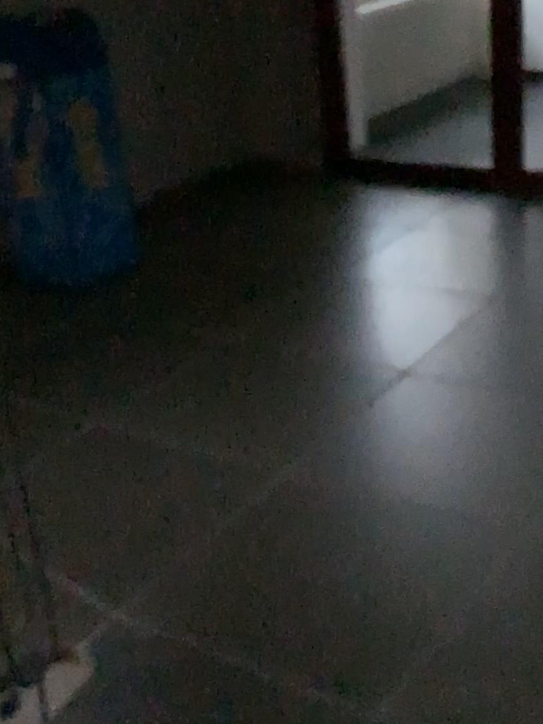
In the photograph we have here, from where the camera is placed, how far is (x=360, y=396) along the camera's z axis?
3289 mm

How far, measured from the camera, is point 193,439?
125 inches

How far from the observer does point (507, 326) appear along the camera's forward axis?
3615 millimetres

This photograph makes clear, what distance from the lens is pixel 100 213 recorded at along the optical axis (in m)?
4.38

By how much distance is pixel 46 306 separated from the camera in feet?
14.1

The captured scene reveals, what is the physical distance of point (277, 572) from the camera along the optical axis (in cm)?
252

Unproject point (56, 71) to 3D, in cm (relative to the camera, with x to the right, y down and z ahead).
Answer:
(-83, -112, 417)

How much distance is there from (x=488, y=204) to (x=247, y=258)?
1200 mm

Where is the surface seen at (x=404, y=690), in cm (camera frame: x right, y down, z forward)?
(26, 65, 210)

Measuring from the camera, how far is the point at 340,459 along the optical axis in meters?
2.96

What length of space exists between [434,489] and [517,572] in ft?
1.36

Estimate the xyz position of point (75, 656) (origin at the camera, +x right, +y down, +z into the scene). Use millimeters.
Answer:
(-425, 641, 2374)

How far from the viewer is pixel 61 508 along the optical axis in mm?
2902

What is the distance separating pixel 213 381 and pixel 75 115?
1.38 meters

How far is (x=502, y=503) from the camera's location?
2.65m

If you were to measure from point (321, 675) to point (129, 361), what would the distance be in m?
1.79
